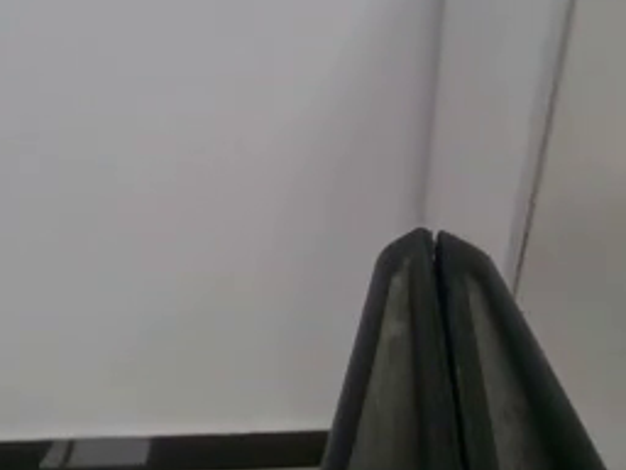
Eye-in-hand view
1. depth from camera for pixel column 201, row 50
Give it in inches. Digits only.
28
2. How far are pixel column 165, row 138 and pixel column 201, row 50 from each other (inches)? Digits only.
4
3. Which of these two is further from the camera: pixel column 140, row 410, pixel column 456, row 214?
pixel column 140, row 410
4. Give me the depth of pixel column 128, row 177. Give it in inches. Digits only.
30
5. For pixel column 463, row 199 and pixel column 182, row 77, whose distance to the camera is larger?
pixel column 182, row 77
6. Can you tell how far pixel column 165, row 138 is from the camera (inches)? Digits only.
29
